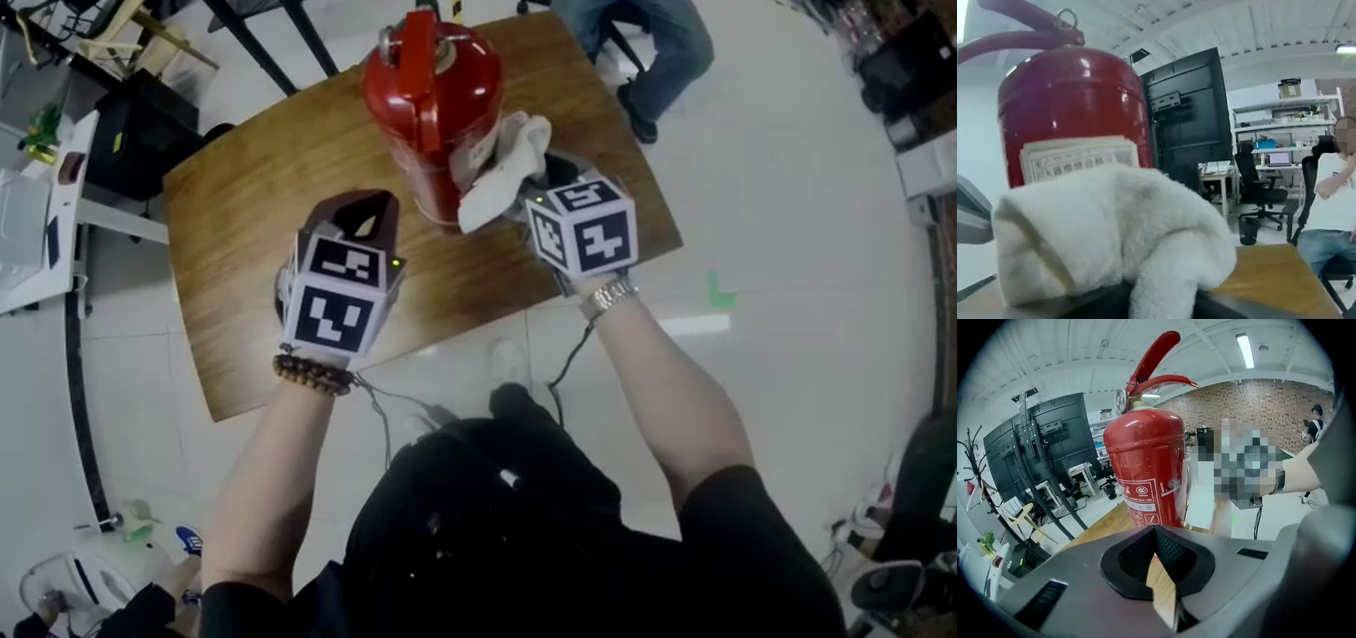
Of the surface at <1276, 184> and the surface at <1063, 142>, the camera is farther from the surface at <1276, 184>.
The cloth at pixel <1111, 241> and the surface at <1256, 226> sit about 74.4 in from each other.
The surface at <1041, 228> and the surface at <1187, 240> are 2.8 in apart.
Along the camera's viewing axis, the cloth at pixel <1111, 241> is 3.1 in out.
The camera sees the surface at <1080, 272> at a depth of 2.5 in.
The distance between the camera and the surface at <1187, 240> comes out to 3.1 in.
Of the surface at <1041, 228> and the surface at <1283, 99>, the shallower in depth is the surface at <1041, 228>.
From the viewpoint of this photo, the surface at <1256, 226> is 58.7 in away.
